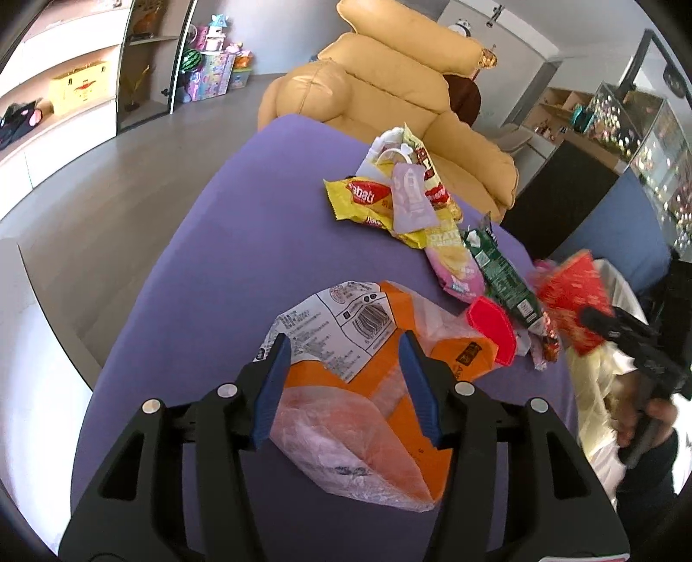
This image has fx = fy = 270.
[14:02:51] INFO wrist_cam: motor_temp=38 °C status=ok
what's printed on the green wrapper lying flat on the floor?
The green wrapper is on the table with the other packaging, not on the floor.
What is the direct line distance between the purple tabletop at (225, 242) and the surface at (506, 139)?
327.1 cm.
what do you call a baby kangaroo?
A joey
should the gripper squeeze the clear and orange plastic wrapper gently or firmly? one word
Gently
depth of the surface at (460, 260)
26.7 cm.
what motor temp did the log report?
The log reported a motor temp of 38 °C.
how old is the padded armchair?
Can't tell from a photo.
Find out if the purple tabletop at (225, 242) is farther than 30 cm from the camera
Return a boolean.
False
